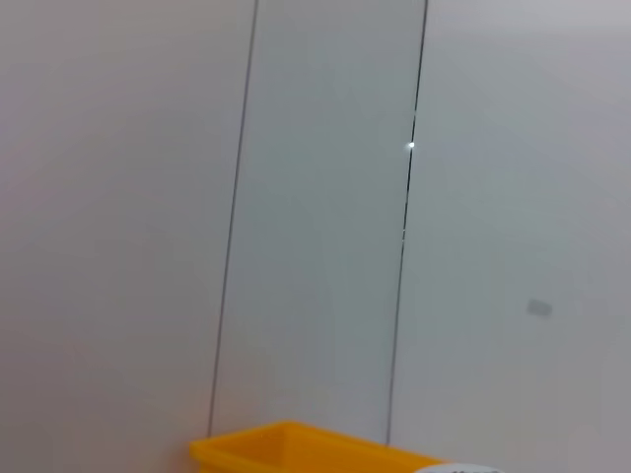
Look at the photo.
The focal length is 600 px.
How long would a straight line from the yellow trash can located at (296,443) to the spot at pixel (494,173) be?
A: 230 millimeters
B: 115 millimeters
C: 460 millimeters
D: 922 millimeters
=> C: 460 millimeters
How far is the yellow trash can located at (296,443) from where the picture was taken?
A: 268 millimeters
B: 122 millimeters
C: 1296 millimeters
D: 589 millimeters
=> D: 589 millimeters
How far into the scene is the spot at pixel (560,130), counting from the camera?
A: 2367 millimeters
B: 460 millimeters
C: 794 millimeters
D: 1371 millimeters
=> C: 794 millimeters
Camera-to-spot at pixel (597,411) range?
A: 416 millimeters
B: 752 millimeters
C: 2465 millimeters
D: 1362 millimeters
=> B: 752 millimeters
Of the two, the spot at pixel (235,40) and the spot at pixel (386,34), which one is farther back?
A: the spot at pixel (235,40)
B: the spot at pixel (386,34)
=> B: the spot at pixel (386,34)
